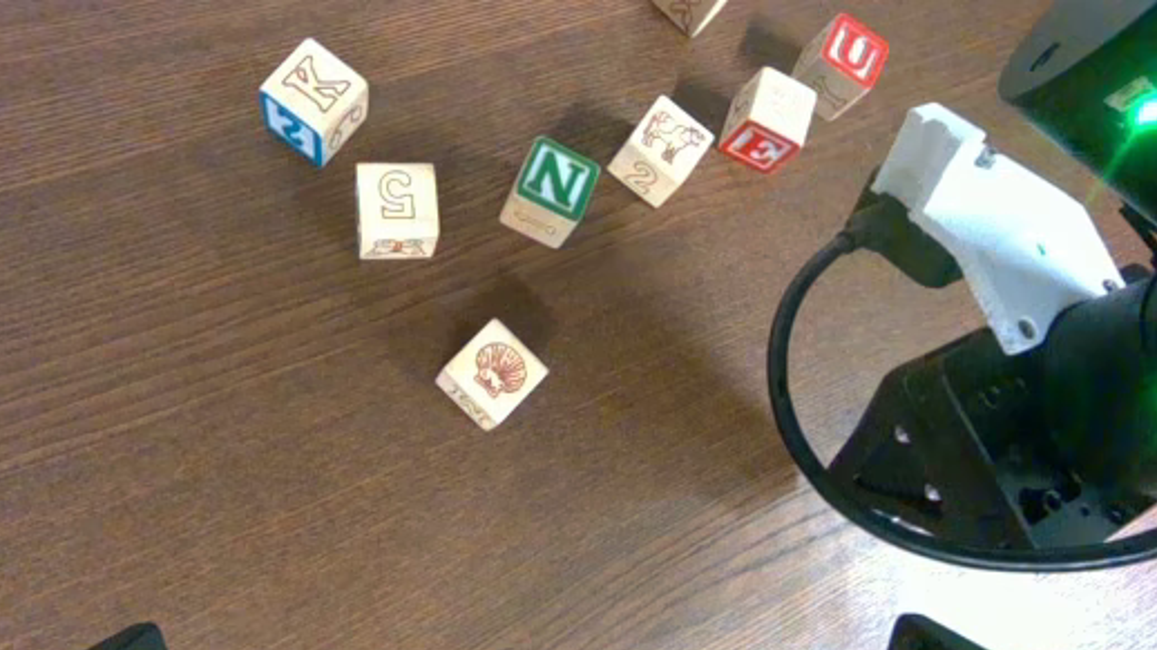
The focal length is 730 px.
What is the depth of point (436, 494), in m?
0.298
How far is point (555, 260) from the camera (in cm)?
32.8
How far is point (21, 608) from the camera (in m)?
0.256
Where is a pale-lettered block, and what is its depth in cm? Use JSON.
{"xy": [316, 90], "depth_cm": 28.1}
